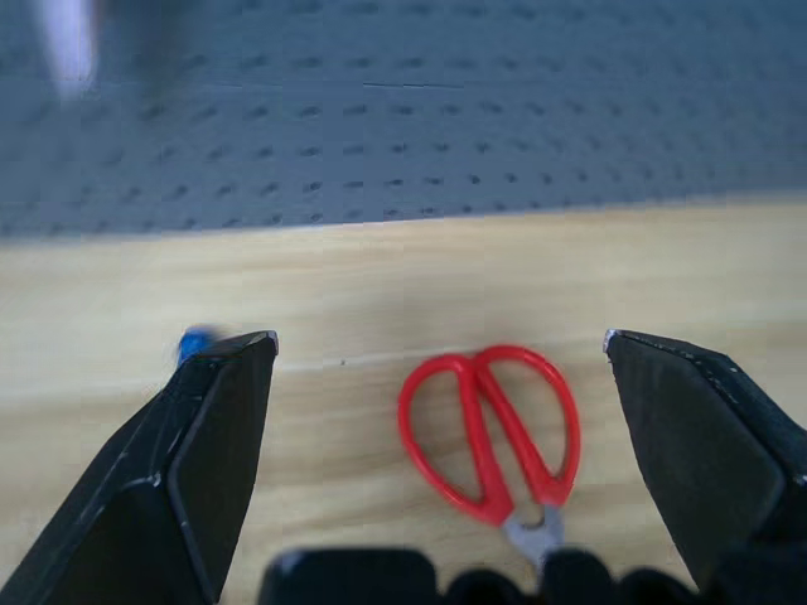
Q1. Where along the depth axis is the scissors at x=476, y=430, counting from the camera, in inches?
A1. Around 9.0 in.

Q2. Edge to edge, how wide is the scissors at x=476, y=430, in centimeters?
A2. About 8.9 cm across.

